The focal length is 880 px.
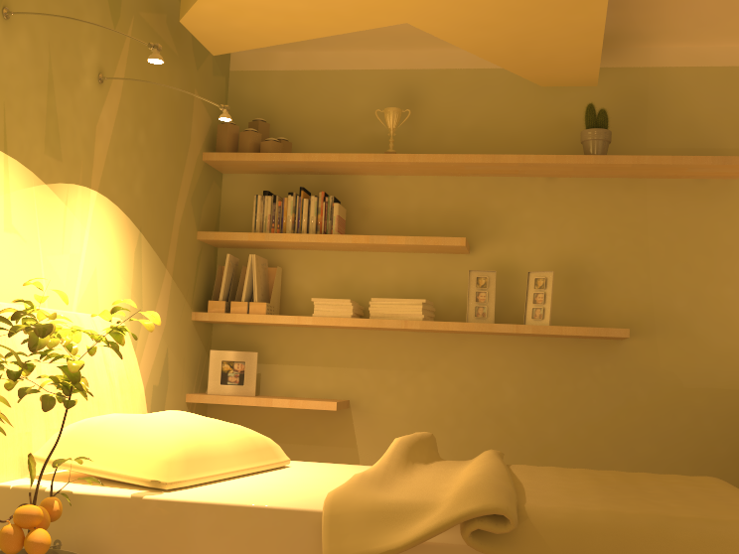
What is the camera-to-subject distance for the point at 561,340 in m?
4.30

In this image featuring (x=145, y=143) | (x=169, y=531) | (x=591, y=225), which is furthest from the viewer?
(x=591, y=225)

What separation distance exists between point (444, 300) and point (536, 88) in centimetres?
117

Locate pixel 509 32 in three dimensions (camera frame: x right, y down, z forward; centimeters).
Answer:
(58, -101, 364)

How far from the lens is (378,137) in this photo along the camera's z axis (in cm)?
458

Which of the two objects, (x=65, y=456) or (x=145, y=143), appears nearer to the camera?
(x=65, y=456)

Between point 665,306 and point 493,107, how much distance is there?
1311 mm

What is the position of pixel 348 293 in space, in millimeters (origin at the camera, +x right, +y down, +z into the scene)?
(-109, 84, 4518)

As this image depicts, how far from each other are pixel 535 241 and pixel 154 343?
1.90 metres

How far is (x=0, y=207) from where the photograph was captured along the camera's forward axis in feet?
9.09

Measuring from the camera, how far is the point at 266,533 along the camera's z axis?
2247 mm

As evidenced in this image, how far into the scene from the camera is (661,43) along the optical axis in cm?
432

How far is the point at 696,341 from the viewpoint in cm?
419

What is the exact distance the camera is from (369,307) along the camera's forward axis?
426 cm

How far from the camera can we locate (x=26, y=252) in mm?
2917

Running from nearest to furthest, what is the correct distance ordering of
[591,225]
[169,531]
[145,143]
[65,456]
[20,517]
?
[20,517]
[169,531]
[65,456]
[145,143]
[591,225]

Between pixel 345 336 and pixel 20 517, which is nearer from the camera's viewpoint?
pixel 20 517

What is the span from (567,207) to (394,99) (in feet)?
3.46

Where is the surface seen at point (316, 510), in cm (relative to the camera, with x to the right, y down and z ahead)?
(-13, 59, 223)

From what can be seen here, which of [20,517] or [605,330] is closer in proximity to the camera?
[20,517]

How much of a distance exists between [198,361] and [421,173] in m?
1.47

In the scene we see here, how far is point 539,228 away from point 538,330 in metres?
0.60

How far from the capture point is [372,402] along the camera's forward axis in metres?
4.44
